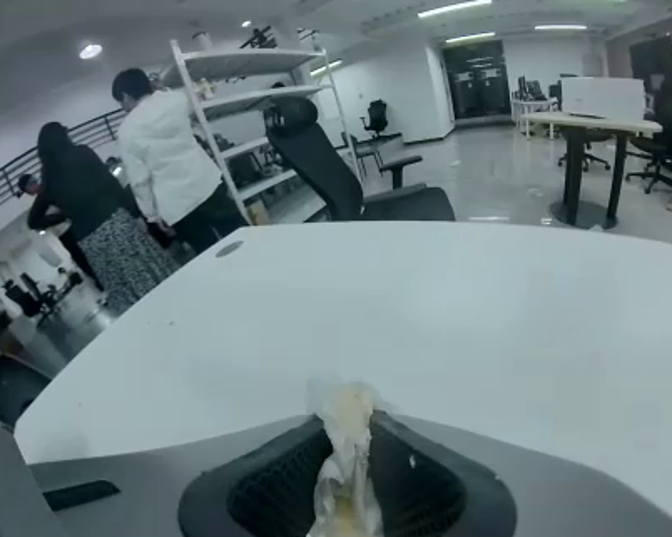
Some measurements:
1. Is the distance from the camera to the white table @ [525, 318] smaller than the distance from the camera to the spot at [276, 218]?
Yes.
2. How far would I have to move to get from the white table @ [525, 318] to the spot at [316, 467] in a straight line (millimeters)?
About 159 mm apart.
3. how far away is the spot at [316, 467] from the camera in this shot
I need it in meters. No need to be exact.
Estimated at 0.09 m.
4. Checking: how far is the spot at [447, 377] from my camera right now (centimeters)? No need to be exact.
I'd estimate 13 cm.
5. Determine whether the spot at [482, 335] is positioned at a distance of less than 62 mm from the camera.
No.
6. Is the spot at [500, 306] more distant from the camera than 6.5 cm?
Yes.
